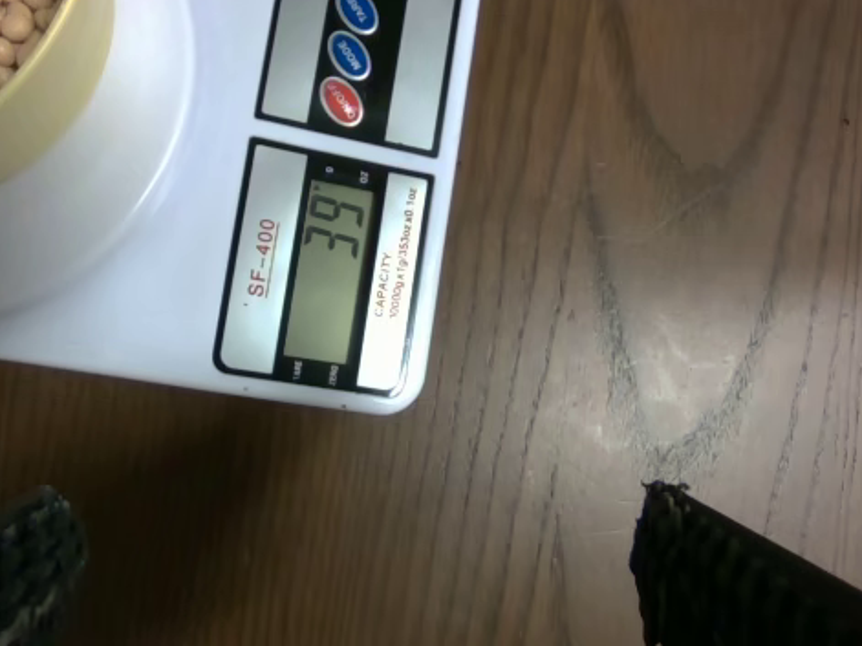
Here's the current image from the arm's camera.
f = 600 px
For the next grasp on the bowl near (19,123), shift left or shift right? left
For the next grasp on the scale near (205,253), shift left or shift right? left
How far to the left or right of where the gripper is pointing is the display near (332,249) in mm? Number only. Use signs: + is right. -8
